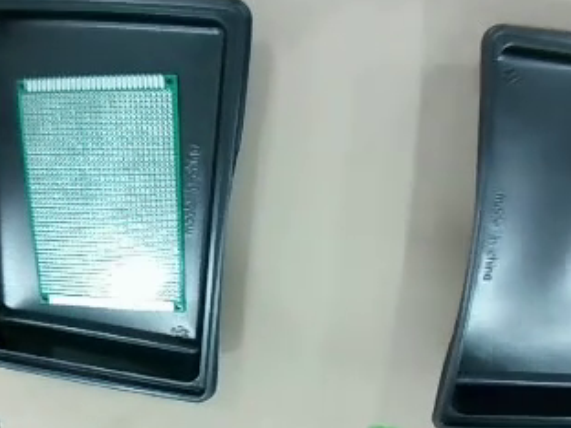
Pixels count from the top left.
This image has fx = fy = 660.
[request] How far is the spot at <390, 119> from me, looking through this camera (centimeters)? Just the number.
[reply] 29.6
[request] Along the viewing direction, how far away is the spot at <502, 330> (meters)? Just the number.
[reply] 0.323
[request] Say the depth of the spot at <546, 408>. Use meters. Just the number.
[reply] 0.311
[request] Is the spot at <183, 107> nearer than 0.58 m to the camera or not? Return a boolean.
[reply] true
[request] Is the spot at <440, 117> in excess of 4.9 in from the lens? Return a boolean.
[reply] true
